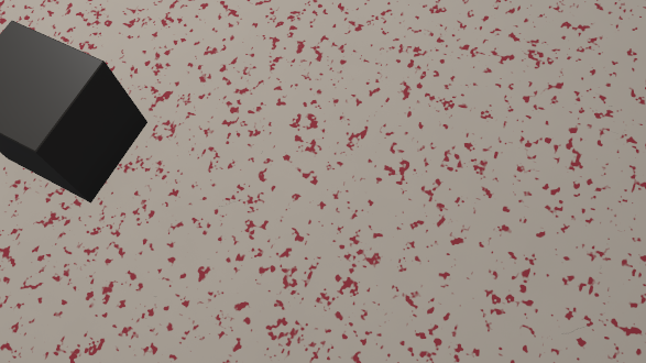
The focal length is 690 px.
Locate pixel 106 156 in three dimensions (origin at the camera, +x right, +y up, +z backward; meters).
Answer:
(-0.163, 0.019, -0.517)

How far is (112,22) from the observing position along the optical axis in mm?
596

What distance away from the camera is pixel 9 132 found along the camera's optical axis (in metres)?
0.455

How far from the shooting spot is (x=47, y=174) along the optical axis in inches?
19.99

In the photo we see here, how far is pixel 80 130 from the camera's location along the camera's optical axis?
1.569 feet

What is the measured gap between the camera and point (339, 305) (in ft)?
1.540

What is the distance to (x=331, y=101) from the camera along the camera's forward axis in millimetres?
536

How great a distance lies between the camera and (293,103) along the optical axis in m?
0.540

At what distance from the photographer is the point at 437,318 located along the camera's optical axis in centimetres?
45.8

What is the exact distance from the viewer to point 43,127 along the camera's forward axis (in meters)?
0.454

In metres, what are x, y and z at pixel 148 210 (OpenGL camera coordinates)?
(-0.131, -0.022, -0.516)

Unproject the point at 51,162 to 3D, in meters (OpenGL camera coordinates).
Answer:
(-0.184, 0.013, -0.464)
